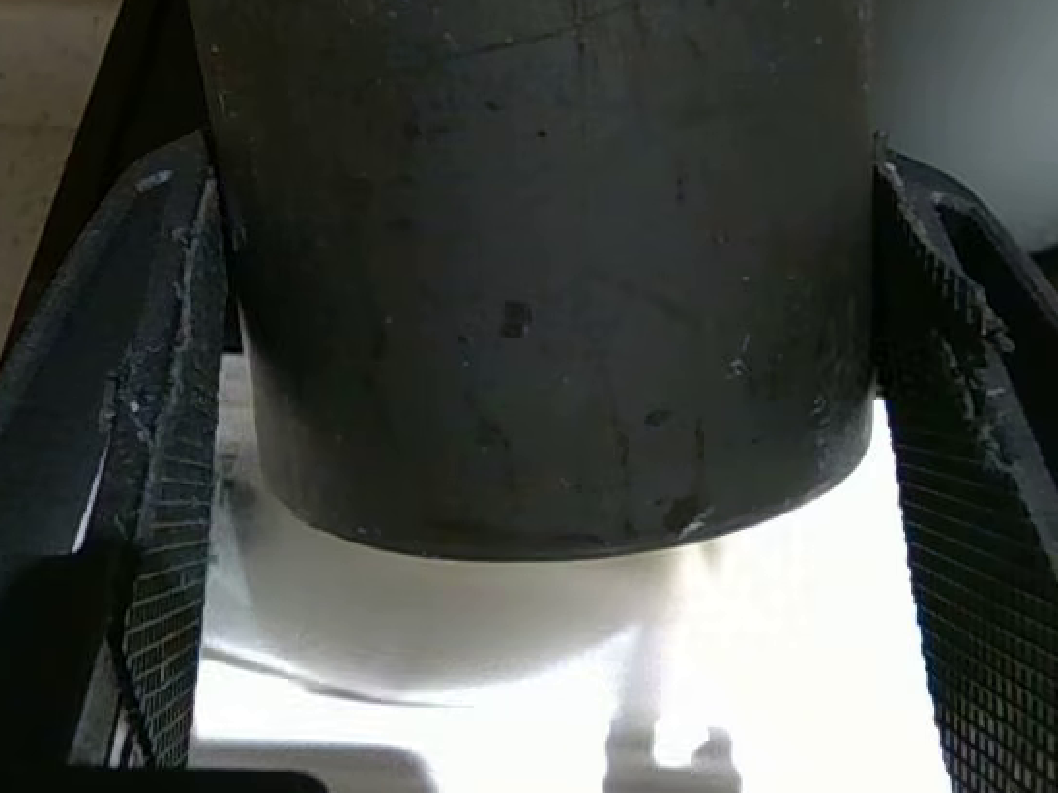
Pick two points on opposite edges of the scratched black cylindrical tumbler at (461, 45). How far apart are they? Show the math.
Actual size ≈ 5.4 cm
Endpoints: (197, 48), (869, 41)
Apparent size = √((869 - 197)² + (48 - 41)²) = 672 px
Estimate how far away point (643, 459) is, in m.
0.097
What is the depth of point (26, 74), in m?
0.306
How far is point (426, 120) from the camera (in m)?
0.091
